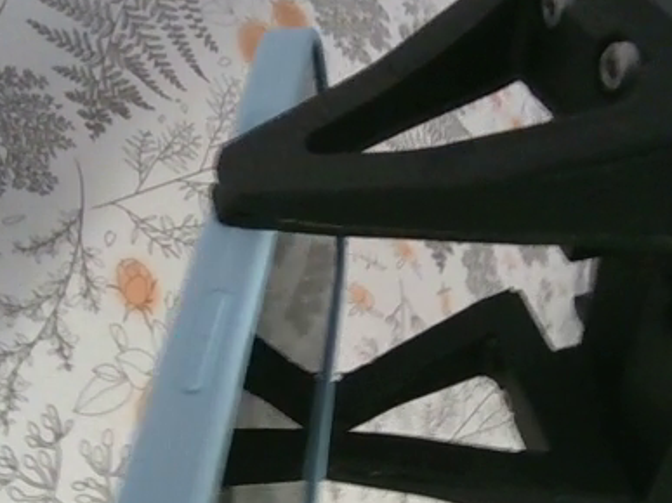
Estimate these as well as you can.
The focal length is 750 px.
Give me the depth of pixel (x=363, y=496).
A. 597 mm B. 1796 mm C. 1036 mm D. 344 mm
D.

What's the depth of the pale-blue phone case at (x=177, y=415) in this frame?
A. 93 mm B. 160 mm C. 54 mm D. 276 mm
A.

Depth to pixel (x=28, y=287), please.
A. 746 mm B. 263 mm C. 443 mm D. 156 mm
B.

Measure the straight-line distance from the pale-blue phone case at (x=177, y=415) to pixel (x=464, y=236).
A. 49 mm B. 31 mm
A.

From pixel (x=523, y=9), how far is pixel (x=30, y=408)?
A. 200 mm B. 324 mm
A.

